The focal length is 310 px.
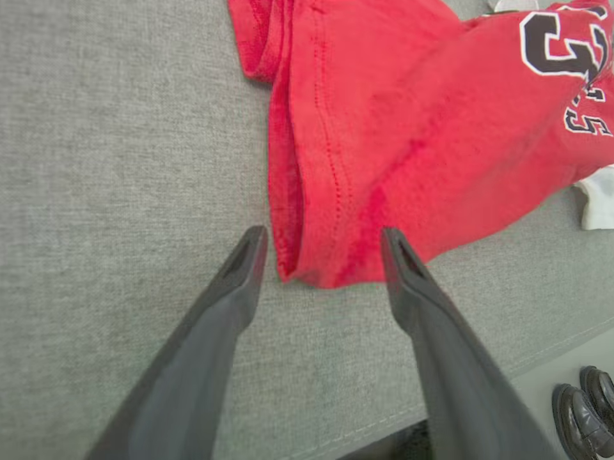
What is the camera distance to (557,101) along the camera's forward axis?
170mm

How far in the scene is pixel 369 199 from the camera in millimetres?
141

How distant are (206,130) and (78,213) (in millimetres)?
54

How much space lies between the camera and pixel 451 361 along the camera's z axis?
0.064 metres

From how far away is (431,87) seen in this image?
0.510 ft

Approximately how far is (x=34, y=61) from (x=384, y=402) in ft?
0.638

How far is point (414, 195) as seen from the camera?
0.148 meters

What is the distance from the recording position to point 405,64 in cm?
16.7

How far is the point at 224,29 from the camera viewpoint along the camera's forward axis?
0.454 feet

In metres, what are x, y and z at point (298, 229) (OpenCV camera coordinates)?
(-0.004, -0.001, 0.131)

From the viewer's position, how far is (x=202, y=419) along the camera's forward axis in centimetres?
6.3

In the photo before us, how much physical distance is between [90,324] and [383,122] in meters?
0.143

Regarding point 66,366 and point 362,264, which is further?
point 362,264

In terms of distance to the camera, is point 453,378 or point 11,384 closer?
point 453,378

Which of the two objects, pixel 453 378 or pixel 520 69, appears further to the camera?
pixel 520 69

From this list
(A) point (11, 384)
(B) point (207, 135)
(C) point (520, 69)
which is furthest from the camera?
(C) point (520, 69)

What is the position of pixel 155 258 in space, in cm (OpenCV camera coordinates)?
(-5.3, 1.0, 11.1)

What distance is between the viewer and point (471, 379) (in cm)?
6.0

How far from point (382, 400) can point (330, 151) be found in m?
0.116

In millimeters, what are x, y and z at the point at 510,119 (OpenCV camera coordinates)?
(108, -59, 160)

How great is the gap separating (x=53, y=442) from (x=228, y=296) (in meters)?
0.077

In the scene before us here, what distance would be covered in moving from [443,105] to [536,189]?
98 mm

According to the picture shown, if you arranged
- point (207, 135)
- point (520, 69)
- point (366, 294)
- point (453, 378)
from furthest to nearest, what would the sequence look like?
point (520, 69)
point (366, 294)
point (207, 135)
point (453, 378)
